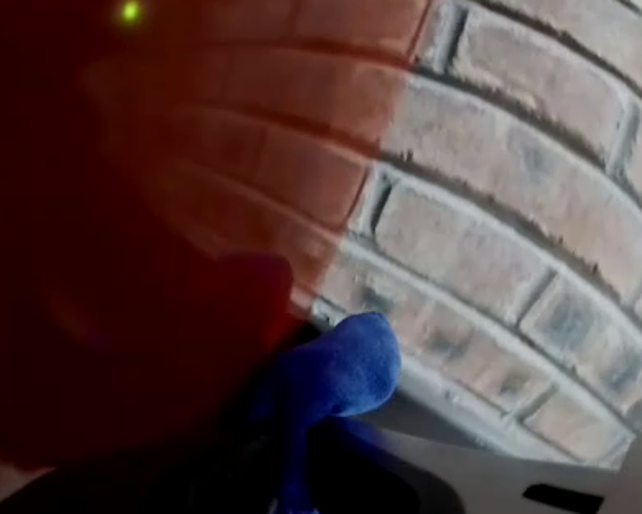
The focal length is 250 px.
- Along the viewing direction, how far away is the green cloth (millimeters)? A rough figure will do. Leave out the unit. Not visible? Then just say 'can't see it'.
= can't see it
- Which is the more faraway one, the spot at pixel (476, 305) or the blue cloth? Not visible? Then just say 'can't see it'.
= spot at pixel (476, 305)
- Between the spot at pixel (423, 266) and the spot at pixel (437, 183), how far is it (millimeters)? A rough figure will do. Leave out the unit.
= 54
